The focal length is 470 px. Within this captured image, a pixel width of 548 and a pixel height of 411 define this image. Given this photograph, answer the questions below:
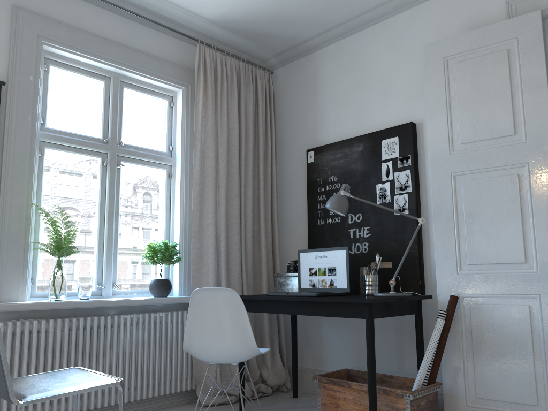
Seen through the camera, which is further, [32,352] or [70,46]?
[70,46]

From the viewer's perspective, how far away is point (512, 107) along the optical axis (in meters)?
2.69

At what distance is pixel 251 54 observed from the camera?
13.6ft

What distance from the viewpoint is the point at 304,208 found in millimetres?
3887

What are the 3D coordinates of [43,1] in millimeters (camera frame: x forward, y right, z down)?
(3019, -1466, -1354)

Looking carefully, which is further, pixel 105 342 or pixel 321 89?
pixel 321 89

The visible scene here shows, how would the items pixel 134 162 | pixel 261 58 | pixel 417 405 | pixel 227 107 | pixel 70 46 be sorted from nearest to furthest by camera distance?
1. pixel 417 405
2. pixel 70 46
3. pixel 134 162
4. pixel 227 107
5. pixel 261 58

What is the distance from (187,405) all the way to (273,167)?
195cm

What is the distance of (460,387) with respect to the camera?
2.70m

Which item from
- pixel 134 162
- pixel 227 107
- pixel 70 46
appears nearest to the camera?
pixel 70 46

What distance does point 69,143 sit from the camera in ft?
10.2

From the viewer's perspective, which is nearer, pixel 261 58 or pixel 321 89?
pixel 321 89

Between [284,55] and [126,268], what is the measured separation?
2.22 m

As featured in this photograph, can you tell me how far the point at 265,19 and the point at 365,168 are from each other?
4.49 feet

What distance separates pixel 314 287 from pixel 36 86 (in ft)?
7.16

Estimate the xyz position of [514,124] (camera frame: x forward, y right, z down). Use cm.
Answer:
(268, 136, -51)

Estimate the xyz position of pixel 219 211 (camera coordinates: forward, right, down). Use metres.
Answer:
(3.52, -0.40, -0.02)

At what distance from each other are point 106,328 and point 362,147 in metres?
2.13

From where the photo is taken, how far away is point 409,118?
129 inches

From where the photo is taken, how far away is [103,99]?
11.0 ft

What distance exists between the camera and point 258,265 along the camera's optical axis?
3.76 meters

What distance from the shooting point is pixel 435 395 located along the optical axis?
262cm

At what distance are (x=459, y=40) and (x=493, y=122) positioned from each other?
58cm
